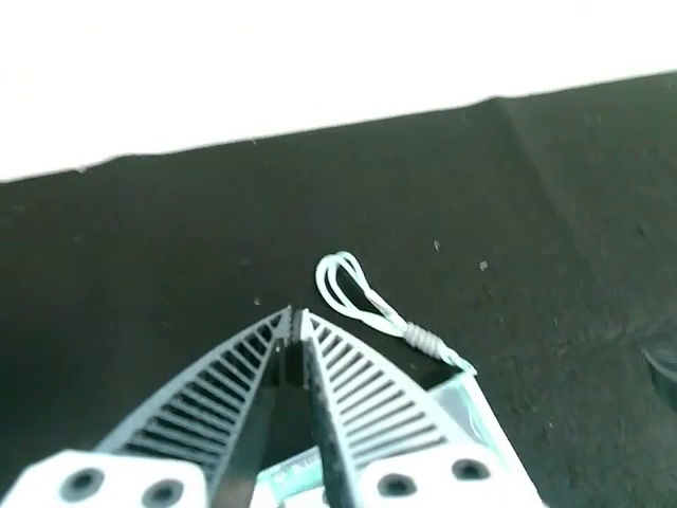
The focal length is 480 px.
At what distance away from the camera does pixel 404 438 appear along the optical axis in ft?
0.281

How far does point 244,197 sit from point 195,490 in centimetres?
39.0

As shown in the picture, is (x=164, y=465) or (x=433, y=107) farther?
(x=433, y=107)

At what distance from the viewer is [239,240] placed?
1.400 ft

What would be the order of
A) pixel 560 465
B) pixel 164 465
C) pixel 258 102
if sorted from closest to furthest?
pixel 164 465, pixel 560 465, pixel 258 102

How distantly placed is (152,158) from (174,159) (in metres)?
0.020

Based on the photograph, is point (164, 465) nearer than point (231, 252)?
Yes

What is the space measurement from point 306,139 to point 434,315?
0.698 feet

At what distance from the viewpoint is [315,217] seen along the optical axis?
439 millimetres

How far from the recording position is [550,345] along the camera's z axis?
0.397 meters

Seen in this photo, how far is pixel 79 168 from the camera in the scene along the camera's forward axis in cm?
45.9

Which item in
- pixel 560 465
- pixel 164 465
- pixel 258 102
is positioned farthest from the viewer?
pixel 258 102

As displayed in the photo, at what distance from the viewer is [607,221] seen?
1.482 ft

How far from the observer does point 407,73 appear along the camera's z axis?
51.2 cm

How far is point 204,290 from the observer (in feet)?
1.330

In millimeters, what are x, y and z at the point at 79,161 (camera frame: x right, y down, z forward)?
(-237, -82, 463)

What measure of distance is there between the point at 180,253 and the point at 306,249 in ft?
0.360

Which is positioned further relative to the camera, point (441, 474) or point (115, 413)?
point (115, 413)

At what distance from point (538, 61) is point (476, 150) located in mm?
146

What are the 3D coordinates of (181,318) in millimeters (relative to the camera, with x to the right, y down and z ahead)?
(-119, 58, 395)

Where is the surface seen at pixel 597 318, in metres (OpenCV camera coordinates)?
(0.229, 0.060, 0.410)

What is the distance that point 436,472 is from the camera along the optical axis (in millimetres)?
74

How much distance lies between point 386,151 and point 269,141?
0.383 ft
